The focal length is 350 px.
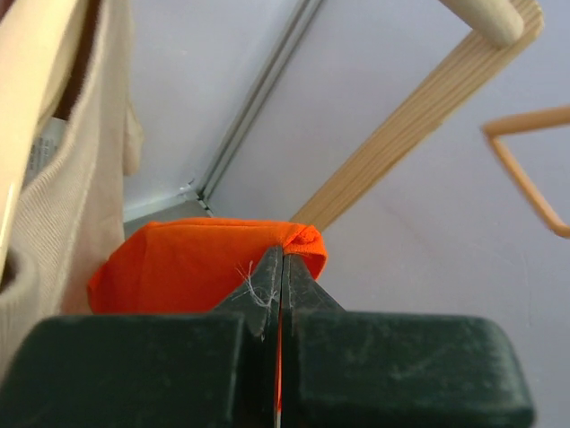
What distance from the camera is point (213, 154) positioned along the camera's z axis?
2.466ft

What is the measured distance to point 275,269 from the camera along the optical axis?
11.6cm

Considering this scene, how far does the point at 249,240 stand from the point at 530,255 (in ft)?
1.683

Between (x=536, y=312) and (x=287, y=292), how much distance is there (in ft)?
1.893

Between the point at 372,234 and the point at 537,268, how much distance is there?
247 millimetres

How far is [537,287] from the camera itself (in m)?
0.508

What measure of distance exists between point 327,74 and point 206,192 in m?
0.383

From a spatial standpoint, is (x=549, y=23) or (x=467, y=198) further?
(x=467, y=198)

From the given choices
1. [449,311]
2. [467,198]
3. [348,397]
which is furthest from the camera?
[449,311]

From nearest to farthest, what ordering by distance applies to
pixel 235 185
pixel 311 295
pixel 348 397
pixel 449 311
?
pixel 348 397 < pixel 311 295 < pixel 449 311 < pixel 235 185

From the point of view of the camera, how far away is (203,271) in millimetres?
164

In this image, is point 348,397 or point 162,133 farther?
point 162,133

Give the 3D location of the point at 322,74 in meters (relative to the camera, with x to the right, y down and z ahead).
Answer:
(0.065, -0.239, 0.603)

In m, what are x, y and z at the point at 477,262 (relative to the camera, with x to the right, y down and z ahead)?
(0.300, 0.076, 0.545)

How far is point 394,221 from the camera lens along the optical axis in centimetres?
60.2

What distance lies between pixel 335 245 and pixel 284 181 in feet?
0.529

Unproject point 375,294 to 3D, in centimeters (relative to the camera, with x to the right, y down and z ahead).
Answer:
(17.0, 15.2, 65.8)

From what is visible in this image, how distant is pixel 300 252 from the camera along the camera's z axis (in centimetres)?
14.0

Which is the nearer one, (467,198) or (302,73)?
(467,198)

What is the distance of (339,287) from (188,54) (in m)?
0.489

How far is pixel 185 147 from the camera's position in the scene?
2.157ft

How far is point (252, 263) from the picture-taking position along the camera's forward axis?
0.150 meters

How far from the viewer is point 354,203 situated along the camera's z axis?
0.468 meters
